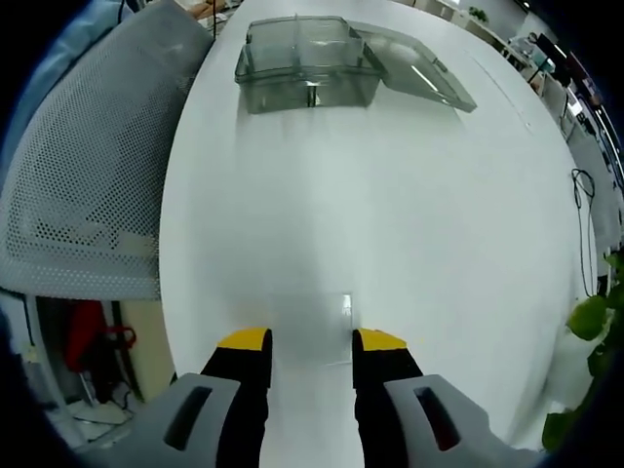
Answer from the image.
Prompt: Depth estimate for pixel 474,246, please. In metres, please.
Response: 0.132 m

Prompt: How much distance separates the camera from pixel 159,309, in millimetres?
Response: 121 mm

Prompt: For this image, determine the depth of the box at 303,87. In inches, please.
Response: 4.9 in

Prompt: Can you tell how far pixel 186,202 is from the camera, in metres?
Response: 0.136 m

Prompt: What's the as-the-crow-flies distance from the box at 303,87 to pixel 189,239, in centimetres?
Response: 14.1 cm

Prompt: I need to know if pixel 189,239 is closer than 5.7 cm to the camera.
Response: no

